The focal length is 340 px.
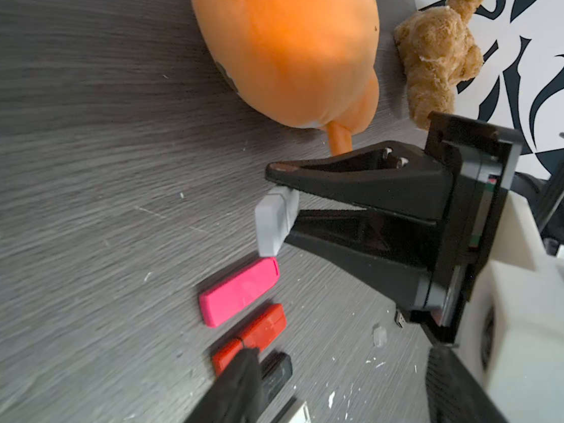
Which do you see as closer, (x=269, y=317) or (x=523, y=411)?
(x=523, y=411)

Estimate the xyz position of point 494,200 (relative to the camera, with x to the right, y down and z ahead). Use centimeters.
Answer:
(8.8, -0.4, 12.8)

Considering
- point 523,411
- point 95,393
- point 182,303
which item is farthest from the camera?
point 182,303

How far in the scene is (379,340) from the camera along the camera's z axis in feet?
1.142

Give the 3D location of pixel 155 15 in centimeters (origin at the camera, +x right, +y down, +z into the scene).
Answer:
(-7.0, -10.4, 19.7)

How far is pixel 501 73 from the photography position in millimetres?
594

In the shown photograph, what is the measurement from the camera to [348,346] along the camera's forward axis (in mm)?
313

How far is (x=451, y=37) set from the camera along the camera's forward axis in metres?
0.361

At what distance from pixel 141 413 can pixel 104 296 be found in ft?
0.176

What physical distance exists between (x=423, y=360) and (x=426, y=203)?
1.250 feet

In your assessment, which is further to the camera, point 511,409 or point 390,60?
point 390,60

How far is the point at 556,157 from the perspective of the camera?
57.8 centimetres

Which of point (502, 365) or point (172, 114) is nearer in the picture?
point (502, 365)

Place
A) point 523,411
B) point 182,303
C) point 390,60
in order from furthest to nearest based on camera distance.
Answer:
point 390,60 → point 182,303 → point 523,411

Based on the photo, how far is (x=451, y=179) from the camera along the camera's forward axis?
4.96 inches

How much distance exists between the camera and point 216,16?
17.0 cm

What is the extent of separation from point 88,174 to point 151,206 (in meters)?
0.031

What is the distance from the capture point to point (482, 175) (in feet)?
0.407

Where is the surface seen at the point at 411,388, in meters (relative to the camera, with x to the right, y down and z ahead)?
(0.156, 0.196, 0.403)

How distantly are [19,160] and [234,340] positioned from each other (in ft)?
0.436

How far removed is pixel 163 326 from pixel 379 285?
0.363 feet

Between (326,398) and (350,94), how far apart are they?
22.1 centimetres

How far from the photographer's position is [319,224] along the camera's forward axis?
17.1 centimetres
